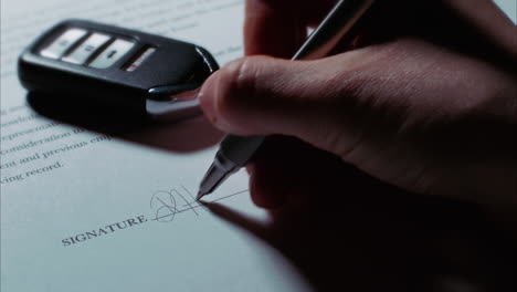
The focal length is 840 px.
<question>What's the distance to the pen grip from the camera position (inches)? Return JSON.</question>
<answer>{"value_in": 10.0}</answer>
<question>How much is the distance from the surface at 457,77 to the keyless remote at pixel 115,69 (inches)? Return JSON.</question>
<answer>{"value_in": 4.7}</answer>
<question>For this image, determine the depth of the keyless remote. (Unit: inches) Return JSON.</question>
<answer>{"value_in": 11.4}</answer>
<question>Quick check: how far is the surface at 219,227 from the pen grip at pixel 240,148 (inches)? Return JSON.</question>
<answer>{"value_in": 1.0}</answer>
<question>Please compute the straight-line distance between the surface at 294,251 and the surface at 348,1. (Unit: inches) Return JSON.</question>
<answer>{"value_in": 2.9}</answer>
<question>Tell me the distance between the camera and the surface at 219,227. (Unit: inches) Return JSON.</question>
<answer>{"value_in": 10.0}</answer>
<question>Tell me the distance from the viewpoint to the surface at 457,77. (Unit: inches) Return JSON.</question>
<answer>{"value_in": 9.1}</answer>
